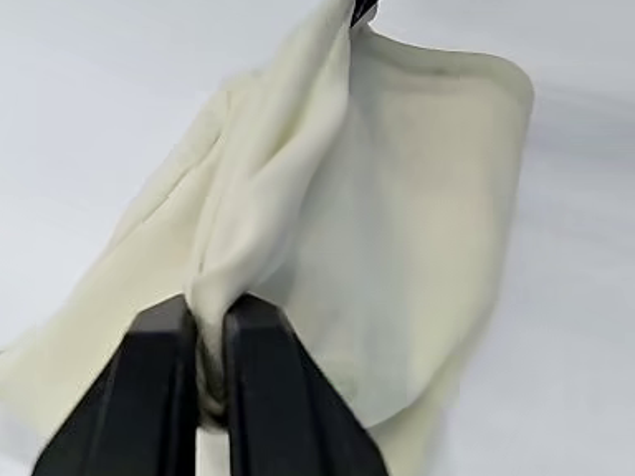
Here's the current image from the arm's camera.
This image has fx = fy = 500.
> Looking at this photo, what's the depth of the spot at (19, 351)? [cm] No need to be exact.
15
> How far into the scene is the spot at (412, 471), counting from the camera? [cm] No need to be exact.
17
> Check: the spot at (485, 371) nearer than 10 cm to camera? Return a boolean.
false
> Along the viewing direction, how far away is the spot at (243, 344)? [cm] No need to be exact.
7
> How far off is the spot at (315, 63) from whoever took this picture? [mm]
138
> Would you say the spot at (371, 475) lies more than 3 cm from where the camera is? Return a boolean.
true
